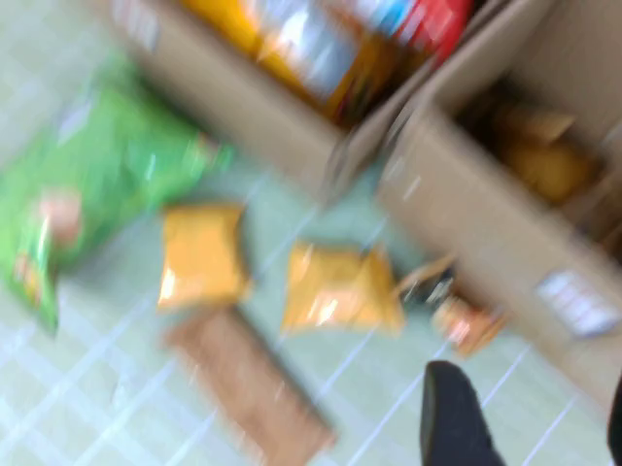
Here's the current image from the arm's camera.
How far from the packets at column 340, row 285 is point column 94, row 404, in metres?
0.196 m
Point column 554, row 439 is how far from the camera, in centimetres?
44.0 cm
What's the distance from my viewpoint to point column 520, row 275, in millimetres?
337 mm
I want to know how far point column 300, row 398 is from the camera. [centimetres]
43.1 cm
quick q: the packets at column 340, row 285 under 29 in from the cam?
yes
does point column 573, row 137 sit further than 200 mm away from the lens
yes
